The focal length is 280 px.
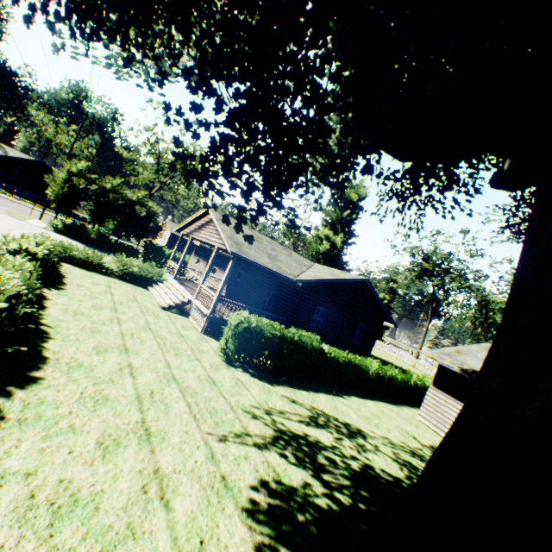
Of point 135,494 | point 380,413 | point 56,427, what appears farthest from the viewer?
point 380,413

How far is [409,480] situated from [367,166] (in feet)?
31.5

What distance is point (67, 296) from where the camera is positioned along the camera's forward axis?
37.7ft

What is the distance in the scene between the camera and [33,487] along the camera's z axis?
155 inches

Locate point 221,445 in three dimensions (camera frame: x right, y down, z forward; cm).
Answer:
(-129, 399, 650)

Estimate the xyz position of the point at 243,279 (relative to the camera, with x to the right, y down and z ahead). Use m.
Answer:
(-2.64, 0.32, 22.56)

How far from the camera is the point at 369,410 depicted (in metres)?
13.7

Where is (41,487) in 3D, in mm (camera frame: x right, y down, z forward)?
(-3374, 3051, 3977)

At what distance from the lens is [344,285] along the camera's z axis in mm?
19422

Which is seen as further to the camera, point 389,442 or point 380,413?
point 380,413

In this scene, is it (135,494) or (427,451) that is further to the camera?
(427,451)

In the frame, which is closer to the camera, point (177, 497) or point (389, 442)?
point (177, 497)

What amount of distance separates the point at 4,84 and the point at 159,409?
318 ft

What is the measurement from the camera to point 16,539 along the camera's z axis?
3.31 metres

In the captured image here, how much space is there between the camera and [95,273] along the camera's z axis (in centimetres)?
1691

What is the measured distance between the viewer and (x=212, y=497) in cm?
503

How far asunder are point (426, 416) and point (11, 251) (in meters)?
21.3

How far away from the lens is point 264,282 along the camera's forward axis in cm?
2027

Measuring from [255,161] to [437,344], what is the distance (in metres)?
57.8

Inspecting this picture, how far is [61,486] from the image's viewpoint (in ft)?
13.5

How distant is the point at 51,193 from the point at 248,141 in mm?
30259

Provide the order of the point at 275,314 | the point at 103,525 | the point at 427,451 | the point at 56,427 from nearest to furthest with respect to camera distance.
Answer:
the point at 103,525 < the point at 56,427 < the point at 427,451 < the point at 275,314

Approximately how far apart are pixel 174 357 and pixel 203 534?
253 inches
